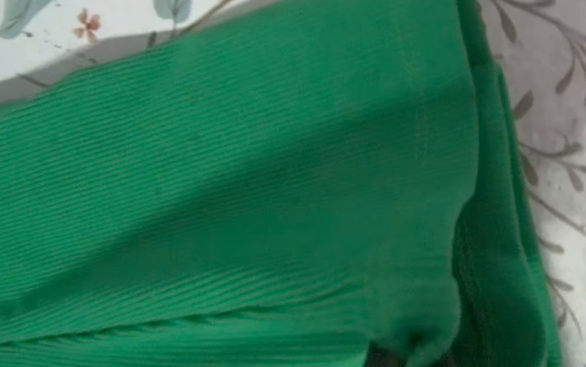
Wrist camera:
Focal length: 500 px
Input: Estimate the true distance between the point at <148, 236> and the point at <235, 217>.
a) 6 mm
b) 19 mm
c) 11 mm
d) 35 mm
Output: d)
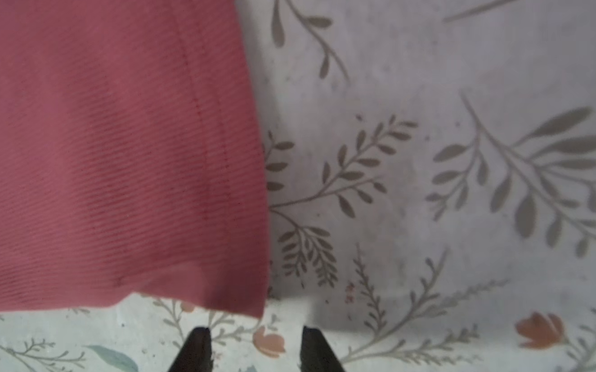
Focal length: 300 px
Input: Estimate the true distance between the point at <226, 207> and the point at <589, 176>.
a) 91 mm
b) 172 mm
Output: a)
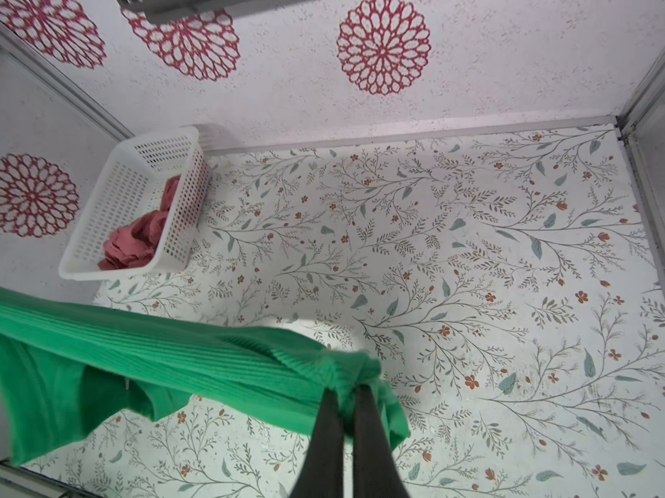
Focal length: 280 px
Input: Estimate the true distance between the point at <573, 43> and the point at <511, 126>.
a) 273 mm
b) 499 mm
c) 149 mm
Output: c)
